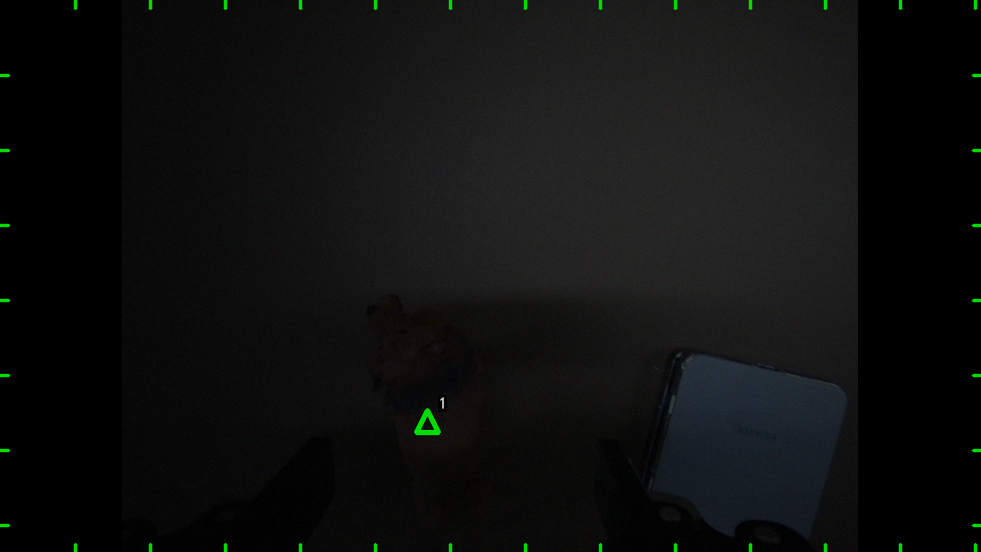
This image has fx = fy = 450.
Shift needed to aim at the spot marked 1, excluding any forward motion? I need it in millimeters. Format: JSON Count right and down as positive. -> {"right_mm": -12, "down_mm": -17}
